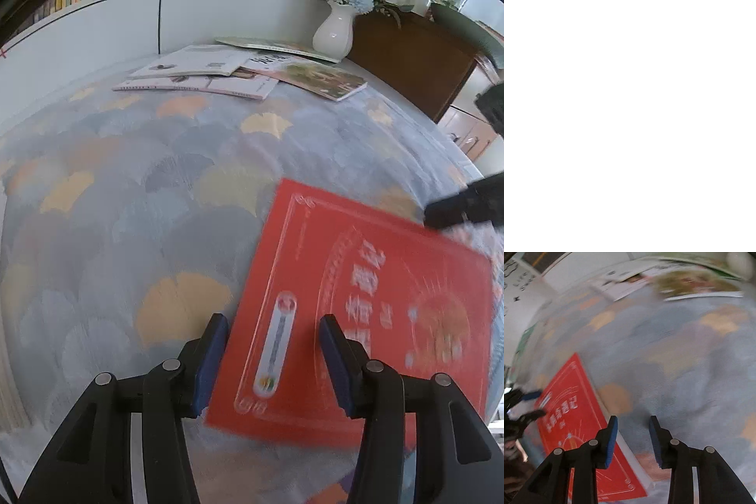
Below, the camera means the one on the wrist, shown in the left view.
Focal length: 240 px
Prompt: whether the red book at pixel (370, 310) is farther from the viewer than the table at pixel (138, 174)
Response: no

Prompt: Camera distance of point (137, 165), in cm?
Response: 16.9cm

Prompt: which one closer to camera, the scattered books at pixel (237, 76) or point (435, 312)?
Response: point (435, 312)

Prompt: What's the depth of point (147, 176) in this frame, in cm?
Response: 16.6cm

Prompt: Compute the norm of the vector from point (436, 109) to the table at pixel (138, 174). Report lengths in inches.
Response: 23.2in

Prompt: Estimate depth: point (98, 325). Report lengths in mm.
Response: 114mm

